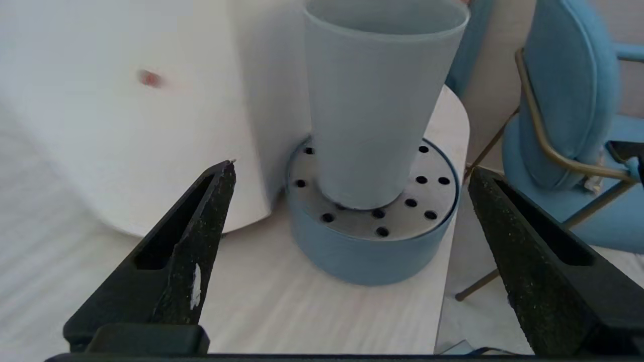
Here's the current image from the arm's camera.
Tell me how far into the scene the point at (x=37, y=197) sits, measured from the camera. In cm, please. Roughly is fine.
31

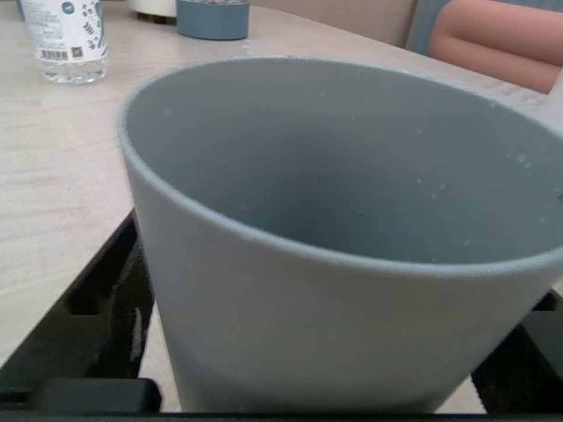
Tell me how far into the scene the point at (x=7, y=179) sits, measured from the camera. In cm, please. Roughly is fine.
26

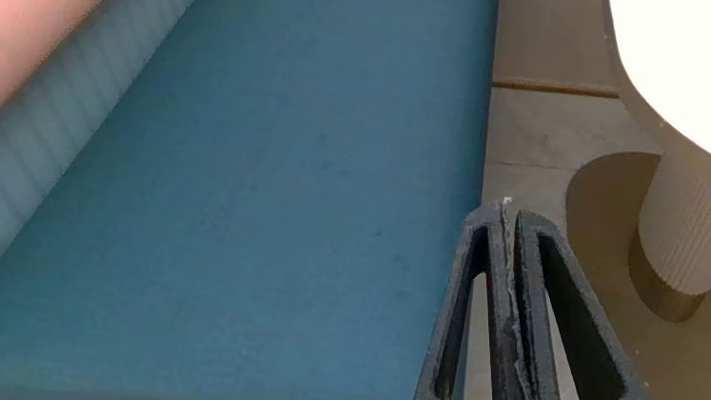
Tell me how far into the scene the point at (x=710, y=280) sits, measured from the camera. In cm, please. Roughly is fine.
105

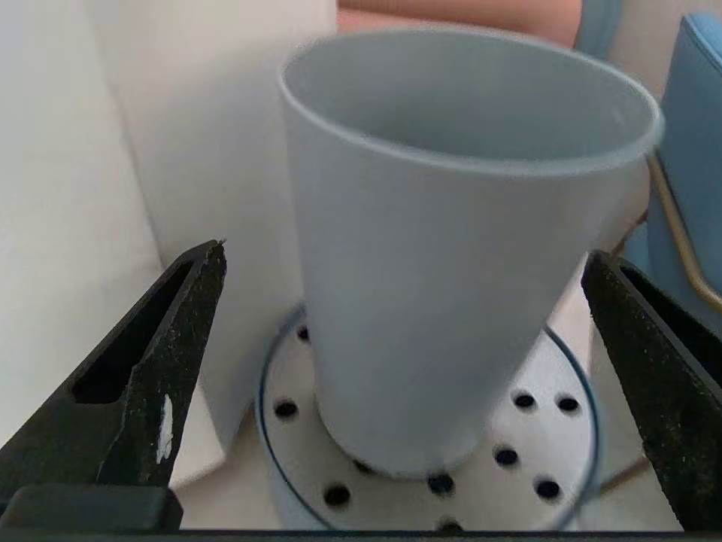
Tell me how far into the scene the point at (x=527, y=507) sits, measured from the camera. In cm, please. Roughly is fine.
16

